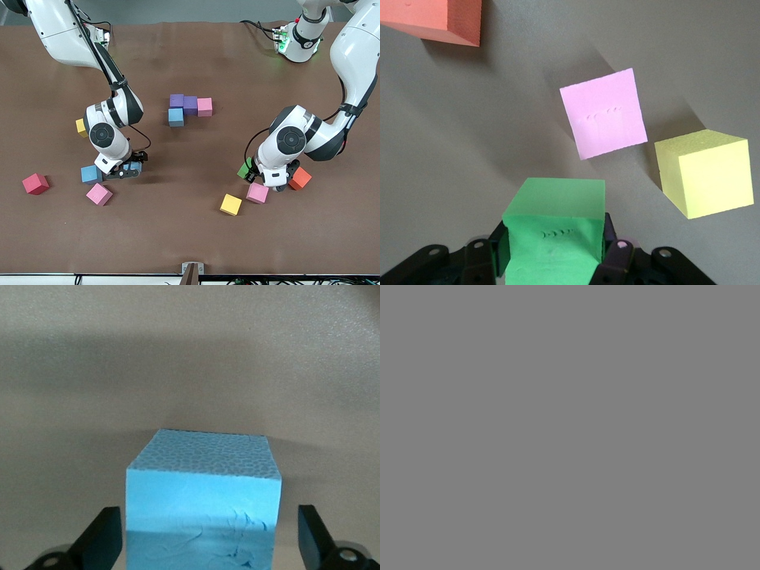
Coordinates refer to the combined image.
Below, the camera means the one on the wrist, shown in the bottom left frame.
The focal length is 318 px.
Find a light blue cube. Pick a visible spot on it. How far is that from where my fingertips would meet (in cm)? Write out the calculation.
Where the fingertips would meet: pixel (209, 512), depth: about 16.4 cm
Light blue cube: pixel (204, 527), depth: about 12.2 cm
Forward = object depth - fingertip depth = 12.2 - 16.4 = -4.2 cm
Right of the fingertips: about 0.1 cm
Down from the fingertips: about -1.0 cm
Distance = sqrt(forward^2 + right^2 + down^2) = sqrt((-4.2)^2 + 0.1^2 + (-1.0)^2) = 4.3 cm
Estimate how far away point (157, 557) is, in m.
0.12
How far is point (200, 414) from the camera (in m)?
0.17
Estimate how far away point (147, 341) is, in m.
0.17
